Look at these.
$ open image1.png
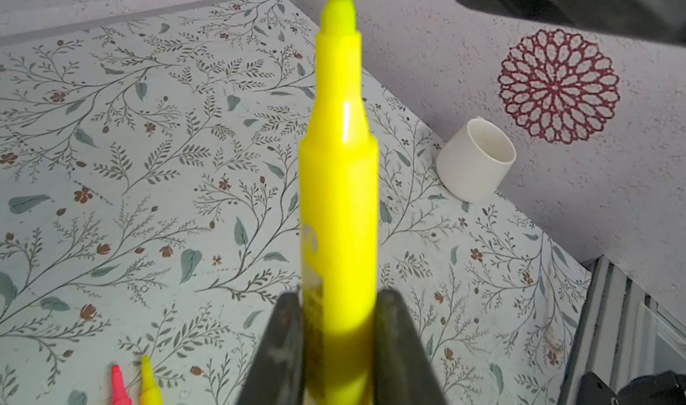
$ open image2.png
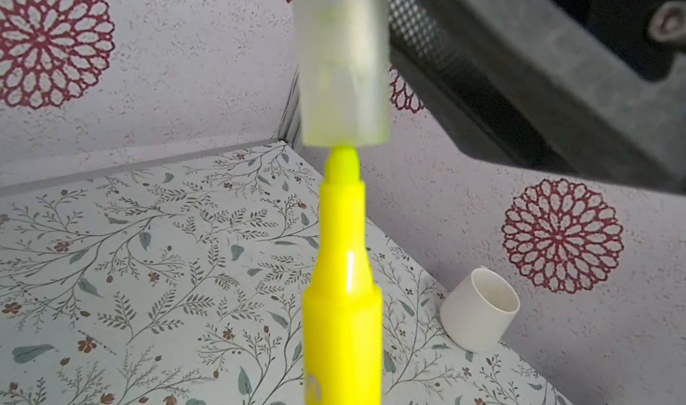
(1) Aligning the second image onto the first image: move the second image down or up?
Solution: up
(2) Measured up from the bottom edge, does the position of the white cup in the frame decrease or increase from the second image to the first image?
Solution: increase
